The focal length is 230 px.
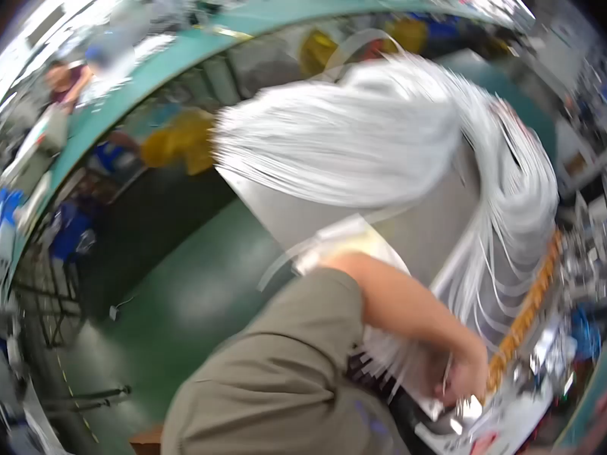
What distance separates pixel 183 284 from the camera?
1.217m

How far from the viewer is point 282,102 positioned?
372 mm

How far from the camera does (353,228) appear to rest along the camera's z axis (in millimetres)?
368

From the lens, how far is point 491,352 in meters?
0.282

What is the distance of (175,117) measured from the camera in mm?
1128

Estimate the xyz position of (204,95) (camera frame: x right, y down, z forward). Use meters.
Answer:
(-0.893, -1.209, 1.743)

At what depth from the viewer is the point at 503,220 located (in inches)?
13.89

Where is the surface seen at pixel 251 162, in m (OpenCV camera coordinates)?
(-0.094, -0.120, 0.409)

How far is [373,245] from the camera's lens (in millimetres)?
359

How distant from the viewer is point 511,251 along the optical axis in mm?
347

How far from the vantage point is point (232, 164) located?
0.420 metres

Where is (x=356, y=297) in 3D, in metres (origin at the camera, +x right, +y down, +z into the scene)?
(0.058, 0.075, 0.241)
